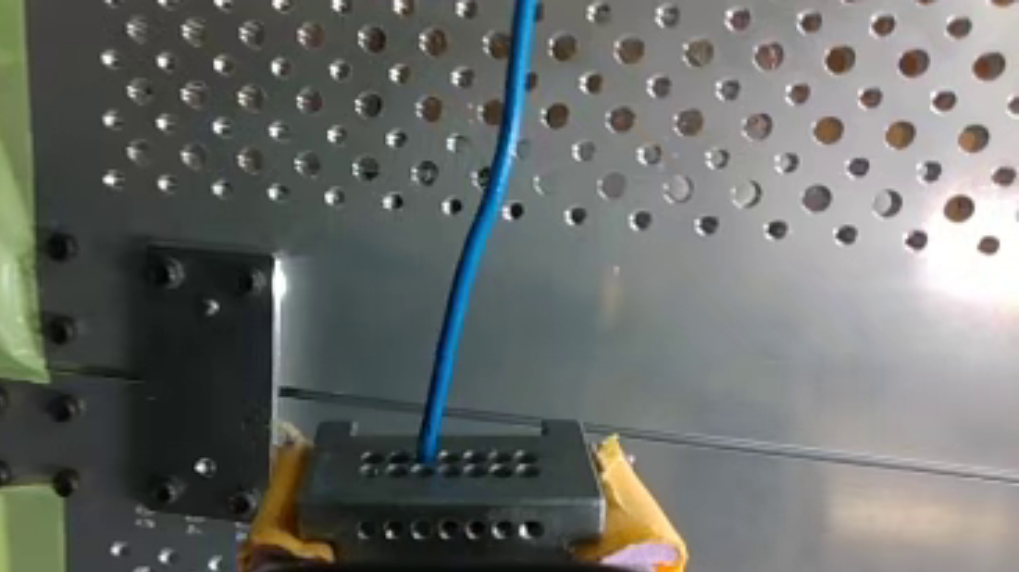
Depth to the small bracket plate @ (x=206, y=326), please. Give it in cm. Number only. 29.3
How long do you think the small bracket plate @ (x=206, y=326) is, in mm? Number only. 97
